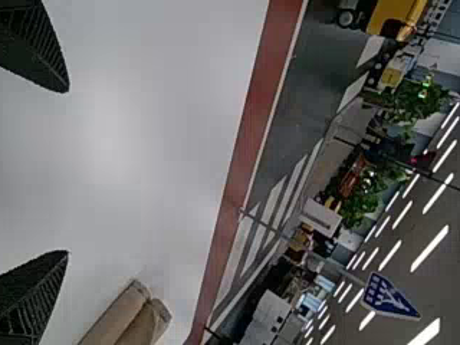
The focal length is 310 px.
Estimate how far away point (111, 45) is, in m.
0.269
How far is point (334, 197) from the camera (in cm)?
861.0
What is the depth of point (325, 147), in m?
6.174
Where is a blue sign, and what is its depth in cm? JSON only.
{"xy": [384, 299], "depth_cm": 283.8}
